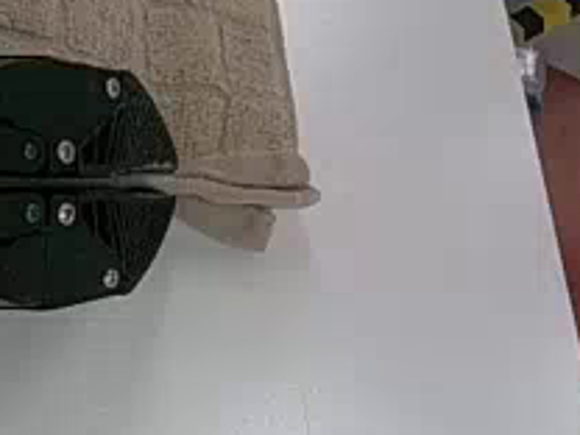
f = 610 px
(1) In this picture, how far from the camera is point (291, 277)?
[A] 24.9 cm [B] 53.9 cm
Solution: [A]
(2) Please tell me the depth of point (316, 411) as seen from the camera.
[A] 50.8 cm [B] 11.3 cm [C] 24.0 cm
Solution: [C]
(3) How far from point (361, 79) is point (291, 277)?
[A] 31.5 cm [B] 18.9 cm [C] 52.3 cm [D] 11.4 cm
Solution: [D]
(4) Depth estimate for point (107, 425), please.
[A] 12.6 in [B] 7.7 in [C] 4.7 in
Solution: [B]
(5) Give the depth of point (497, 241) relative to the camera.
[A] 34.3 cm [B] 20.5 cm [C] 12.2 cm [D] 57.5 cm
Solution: [A]
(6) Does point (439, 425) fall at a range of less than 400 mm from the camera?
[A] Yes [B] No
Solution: [A]
